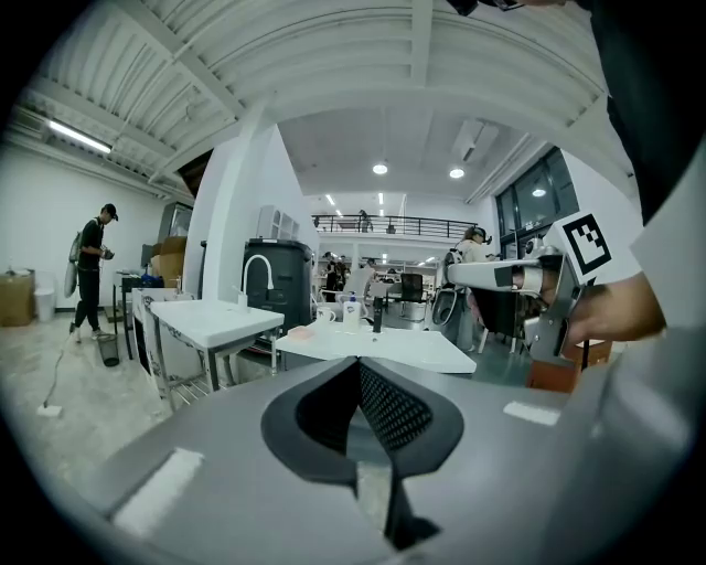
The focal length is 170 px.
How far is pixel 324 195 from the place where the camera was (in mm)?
7168

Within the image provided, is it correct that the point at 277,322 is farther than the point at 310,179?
No

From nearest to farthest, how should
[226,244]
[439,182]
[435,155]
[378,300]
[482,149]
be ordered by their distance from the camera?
[378,300] < [226,244] < [482,149] < [435,155] < [439,182]

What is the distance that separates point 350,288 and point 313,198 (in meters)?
6.898

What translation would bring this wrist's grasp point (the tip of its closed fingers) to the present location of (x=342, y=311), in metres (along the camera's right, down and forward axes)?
(-0.128, 0.249, 1.421)

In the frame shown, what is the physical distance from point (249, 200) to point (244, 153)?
15.87 inches

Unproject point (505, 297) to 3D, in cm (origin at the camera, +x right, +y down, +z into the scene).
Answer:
(17.3, 2.1, 15.3)

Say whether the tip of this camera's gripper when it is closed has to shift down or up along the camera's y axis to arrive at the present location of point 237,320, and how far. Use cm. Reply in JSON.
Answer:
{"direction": "down", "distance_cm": 13.6}

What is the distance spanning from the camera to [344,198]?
700.0 cm

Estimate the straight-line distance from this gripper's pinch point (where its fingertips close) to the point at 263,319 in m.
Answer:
0.791

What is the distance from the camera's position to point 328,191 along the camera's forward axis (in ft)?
22.437

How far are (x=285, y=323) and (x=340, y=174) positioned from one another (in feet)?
22.079

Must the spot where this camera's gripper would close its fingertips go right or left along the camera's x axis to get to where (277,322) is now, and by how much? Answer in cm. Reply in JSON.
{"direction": "left", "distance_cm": 41.8}

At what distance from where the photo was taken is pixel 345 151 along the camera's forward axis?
505.2 centimetres

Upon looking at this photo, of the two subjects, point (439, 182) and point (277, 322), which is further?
point (439, 182)

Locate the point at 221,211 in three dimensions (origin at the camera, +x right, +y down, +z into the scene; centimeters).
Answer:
(-103.9, -52.8, 103.0)

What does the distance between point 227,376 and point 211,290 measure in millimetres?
650

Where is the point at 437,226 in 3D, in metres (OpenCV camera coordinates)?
(3.302, -2.125, 6.151)

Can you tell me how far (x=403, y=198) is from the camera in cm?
664.8

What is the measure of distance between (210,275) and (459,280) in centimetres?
148.9

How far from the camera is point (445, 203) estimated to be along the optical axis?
6.125 metres

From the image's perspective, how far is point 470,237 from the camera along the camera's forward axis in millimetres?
1625

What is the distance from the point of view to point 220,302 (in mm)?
958

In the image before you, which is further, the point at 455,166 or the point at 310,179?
the point at 310,179

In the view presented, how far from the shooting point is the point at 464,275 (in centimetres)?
17.0

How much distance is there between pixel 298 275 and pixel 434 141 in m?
5.962

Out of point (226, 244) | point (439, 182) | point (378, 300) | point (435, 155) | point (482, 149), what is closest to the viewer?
point (378, 300)
